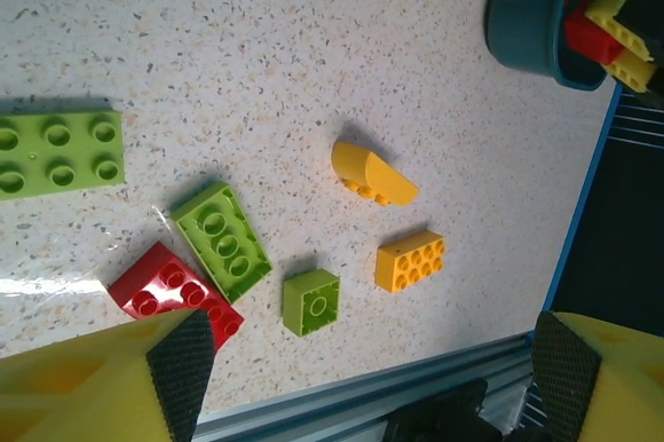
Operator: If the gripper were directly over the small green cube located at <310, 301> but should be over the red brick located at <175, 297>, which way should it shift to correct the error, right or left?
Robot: Left.
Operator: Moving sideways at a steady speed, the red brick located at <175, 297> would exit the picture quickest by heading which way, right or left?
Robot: Left.
